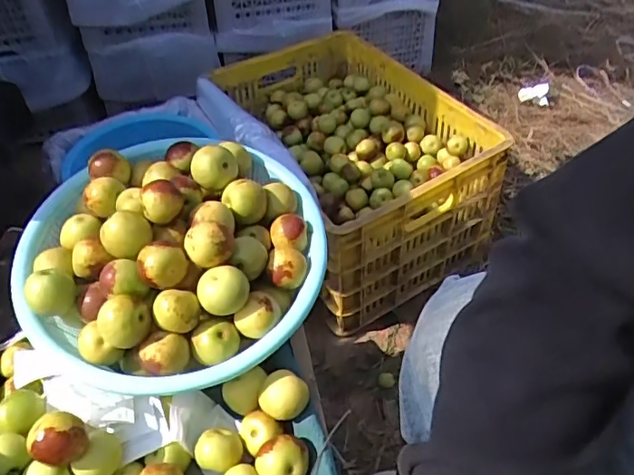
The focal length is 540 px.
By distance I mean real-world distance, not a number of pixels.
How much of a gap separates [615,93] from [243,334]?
1497 mm

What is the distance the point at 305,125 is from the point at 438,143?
0.270 m

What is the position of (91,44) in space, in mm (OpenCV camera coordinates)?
(-514, -438, 1236)

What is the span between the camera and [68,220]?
50.3 centimetres

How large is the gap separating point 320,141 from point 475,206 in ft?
1.045

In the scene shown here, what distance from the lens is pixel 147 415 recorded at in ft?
1.468

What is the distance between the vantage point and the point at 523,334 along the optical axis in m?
0.300

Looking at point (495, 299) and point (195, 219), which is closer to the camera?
point (495, 299)

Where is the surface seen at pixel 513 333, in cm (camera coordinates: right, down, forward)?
(11.0, 5.3, 30.4)

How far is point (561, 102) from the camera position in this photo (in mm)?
1446

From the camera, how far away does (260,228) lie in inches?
19.69

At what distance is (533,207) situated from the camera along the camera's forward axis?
1.098ft

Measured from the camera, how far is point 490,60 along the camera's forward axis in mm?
1524

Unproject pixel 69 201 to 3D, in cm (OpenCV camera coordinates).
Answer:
(-23.7, -3.4, 52.0)

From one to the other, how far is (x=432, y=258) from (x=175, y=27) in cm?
86.2

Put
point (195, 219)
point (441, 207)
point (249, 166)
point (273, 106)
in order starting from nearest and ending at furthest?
point (195, 219) < point (249, 166) < point (441, 207) < point (273, 106)

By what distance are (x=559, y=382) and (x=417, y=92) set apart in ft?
2.847

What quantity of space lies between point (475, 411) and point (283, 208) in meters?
0.274

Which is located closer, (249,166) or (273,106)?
(249,166)

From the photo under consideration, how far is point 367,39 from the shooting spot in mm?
1428

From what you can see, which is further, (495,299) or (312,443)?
(312,443)

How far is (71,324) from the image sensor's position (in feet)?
1.590

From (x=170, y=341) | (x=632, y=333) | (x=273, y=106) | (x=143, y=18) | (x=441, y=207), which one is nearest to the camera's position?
(x=632, y=333)
